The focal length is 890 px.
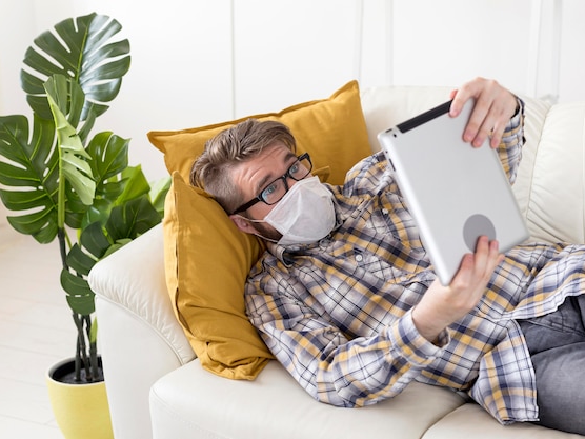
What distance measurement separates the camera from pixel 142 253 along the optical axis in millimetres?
1824

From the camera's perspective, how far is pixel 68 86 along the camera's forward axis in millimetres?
2122

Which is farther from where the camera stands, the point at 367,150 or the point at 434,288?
the point at 367,150

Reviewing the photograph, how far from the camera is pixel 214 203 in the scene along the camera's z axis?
1.83 meters

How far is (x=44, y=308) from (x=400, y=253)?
5.50ft

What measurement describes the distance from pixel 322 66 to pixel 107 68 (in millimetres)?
1240

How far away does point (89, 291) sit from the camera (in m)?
2.11

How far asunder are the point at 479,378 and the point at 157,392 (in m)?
0.59

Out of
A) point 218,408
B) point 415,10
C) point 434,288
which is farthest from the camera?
point 415,10

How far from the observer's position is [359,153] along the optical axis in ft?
6.92

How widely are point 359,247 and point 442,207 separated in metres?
0.51

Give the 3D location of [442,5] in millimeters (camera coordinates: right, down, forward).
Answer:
(511, -727, 3037)

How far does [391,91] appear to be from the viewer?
221 cm

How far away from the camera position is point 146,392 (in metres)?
1.76

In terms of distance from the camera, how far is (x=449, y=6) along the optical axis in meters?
3.03

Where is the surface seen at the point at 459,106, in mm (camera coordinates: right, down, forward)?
(259, -175, 1386)

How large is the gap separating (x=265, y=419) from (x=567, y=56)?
6.07 feet

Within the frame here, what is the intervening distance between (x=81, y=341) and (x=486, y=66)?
1.67 meters

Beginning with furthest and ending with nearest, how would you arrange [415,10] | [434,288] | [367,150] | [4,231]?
[4,231] > [415,10] > [367,150] > [434,288]

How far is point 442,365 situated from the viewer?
161cm

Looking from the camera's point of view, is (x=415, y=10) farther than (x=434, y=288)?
Yes

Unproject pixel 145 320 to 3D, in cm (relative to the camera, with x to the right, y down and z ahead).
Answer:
(-28, 20, 173)
